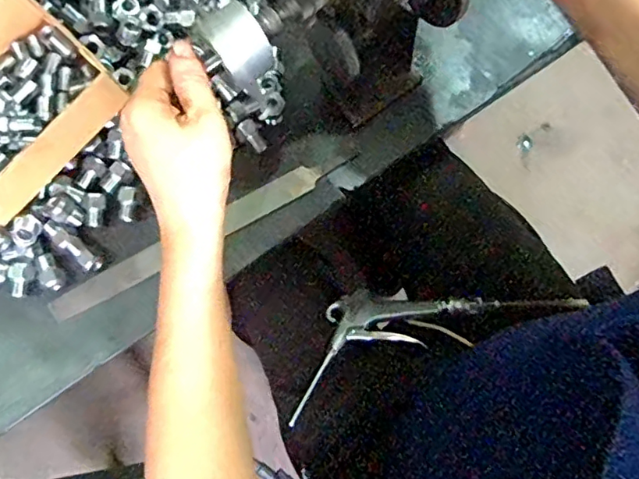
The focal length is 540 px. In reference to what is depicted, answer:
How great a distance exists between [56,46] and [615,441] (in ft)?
1.938

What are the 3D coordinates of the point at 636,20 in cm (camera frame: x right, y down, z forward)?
(21.3, -14.8, 38.0)

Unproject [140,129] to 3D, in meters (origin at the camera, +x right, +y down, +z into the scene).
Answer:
(-0.103, -0.063, 0.307)

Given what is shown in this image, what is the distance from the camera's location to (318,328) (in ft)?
1.999

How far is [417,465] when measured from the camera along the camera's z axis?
1.773ft

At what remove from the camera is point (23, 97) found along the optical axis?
40.7 centimetres

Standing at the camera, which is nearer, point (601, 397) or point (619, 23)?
point (619, 23)

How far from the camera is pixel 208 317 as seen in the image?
1.072 feet

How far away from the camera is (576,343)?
542 millimetres

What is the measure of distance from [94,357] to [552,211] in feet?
3.319

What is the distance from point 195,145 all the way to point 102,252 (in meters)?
0.198

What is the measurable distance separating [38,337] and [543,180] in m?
1.044

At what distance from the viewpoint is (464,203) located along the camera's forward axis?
61.9cm

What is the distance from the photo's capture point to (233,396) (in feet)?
1.106

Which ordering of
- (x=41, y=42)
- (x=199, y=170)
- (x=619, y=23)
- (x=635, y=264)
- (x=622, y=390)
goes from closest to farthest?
(x=199, y=170), (x=619, y=23), (x=41, y=42), (x=622, y=390), (x=635, y=264)

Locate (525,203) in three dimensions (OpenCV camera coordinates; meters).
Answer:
(0.440, -0.078, 1.192)

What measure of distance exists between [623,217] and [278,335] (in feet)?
2.865

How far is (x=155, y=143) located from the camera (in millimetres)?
308

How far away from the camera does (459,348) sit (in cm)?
57.6

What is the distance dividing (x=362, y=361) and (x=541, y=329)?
0.183 m

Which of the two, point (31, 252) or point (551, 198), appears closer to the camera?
point (31, 252)

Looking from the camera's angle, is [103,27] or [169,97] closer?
[169,97]

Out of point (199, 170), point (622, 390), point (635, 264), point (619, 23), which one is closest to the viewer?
point (199, 170)
